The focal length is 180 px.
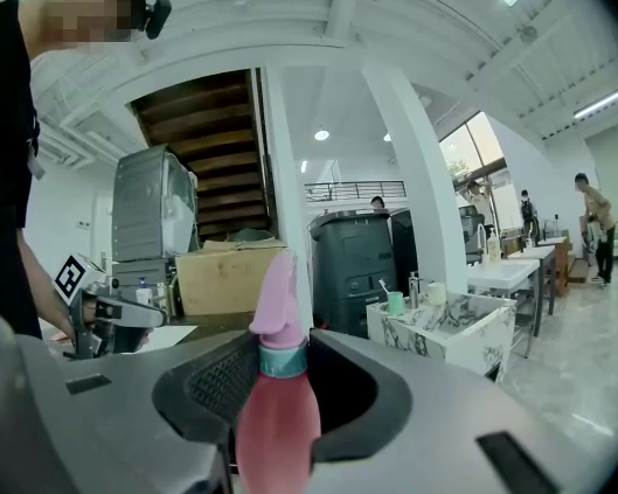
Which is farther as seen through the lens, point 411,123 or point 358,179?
point 358,179

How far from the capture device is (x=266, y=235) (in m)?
1.678

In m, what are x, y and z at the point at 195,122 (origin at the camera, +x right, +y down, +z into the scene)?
(-1.125, -1.289, 1.341)

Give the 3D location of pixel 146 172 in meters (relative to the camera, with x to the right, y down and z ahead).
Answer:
(-1.126, -0.528, 0.874)

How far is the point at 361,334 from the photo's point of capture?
109.7 cm

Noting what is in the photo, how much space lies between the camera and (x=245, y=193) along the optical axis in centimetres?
227.0

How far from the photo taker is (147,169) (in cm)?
87.6

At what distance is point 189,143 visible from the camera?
4.986ft

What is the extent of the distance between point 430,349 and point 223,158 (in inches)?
92.51

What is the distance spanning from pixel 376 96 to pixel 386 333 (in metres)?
1.687

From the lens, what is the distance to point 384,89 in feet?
3.457

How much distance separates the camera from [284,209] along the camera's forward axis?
0.993 metres

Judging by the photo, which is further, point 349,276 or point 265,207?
point 265,207

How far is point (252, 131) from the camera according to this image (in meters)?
1.649

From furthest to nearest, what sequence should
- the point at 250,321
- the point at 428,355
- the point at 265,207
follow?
the point at 265,207 > the point at 250,321 > the point at 428,355

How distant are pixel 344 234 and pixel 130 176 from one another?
5.240 feet

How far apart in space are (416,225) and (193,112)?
7.502ft
